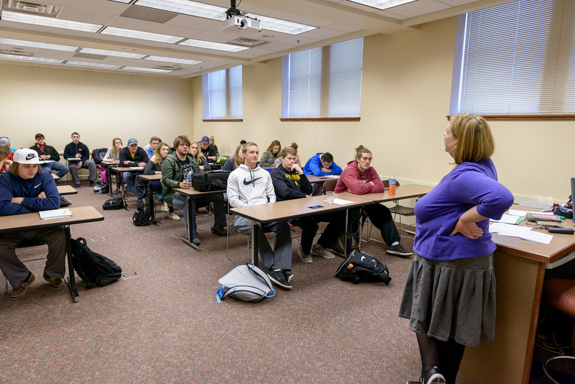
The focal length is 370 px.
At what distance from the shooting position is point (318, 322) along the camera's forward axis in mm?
2883

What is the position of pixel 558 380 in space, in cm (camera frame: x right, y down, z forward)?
(162, 113, 220)

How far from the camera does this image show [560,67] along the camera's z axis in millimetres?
4297

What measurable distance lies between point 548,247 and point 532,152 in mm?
3078

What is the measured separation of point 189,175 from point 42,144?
632 cm

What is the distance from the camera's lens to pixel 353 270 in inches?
143

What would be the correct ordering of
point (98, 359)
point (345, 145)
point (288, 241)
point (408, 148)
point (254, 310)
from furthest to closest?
point (345, 145), point (408, 148), point (288, 241), point (254, 310), point (98, 359)

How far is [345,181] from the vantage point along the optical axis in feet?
14.8

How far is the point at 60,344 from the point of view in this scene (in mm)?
2541

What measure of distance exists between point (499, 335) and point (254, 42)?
618cm

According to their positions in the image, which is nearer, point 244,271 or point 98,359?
point 98,359

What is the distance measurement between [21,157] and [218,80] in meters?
8.21

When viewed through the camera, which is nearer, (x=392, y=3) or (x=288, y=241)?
(x=288, y=241)

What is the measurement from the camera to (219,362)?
7.79 ft

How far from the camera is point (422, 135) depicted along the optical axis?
5617 mm

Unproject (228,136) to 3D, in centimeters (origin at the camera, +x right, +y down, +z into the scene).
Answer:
(-167, -155, 1034)

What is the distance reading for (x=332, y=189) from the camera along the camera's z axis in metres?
5.00

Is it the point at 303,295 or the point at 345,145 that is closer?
the point at 303,295

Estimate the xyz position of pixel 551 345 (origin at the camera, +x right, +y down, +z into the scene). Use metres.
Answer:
(1.84, 1.07, 2.56)

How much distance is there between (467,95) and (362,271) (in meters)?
3.21

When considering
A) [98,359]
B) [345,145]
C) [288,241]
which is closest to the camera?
[98,359]

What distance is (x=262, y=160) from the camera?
23.8 feet

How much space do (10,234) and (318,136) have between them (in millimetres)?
5458
